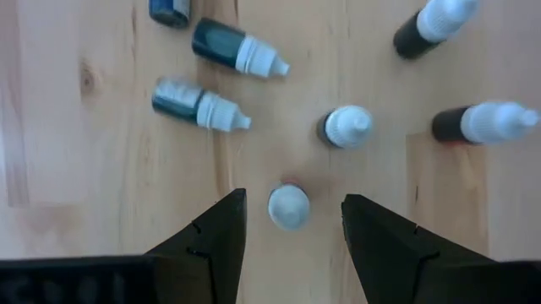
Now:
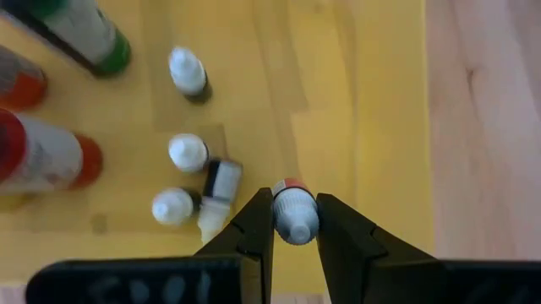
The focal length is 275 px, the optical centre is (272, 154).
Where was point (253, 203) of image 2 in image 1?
on the gripper
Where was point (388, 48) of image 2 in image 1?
out of view
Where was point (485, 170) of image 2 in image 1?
out of view
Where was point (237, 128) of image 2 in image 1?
out of view
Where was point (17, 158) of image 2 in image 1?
out of view
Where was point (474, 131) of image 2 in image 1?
out of view
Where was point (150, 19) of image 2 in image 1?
out of view
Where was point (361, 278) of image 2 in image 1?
on the gripper
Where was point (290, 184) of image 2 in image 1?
moved
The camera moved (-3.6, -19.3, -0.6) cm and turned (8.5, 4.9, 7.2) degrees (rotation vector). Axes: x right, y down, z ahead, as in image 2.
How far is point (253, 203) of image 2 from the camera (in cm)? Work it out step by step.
Same point in image 1: it moves with the camera, so can't triangulate
Depth ≈ 9.0 cm
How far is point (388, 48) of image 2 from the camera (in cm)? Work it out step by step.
Same point in image 1: out of view, so can't triangulate
Depth ≈ 19.2 cm
